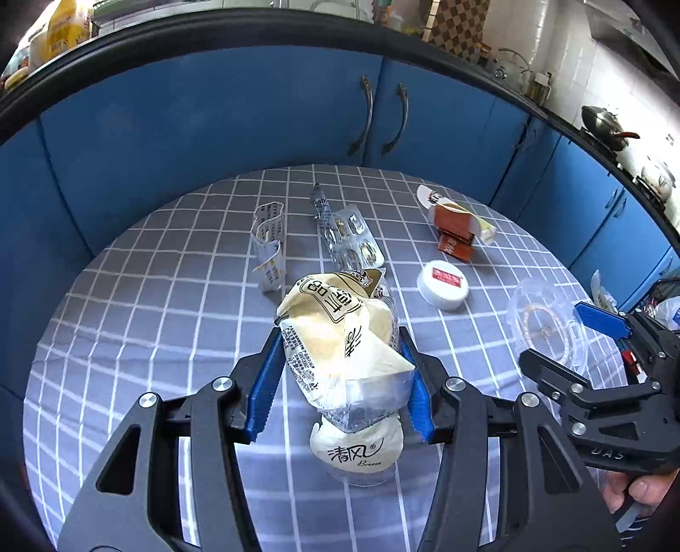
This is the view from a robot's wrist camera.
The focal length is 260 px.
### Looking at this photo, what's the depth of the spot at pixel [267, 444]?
around 10.7 centimetres

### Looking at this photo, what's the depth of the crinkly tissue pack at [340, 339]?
around 9.2 centimetres

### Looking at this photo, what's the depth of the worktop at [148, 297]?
around 14.6 centimetres

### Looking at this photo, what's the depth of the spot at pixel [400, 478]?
around 10.2 centimetres

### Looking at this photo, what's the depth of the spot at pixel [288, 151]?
around 27.2 centimetres

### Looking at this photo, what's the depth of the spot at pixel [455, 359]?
around 15.3 centimetres

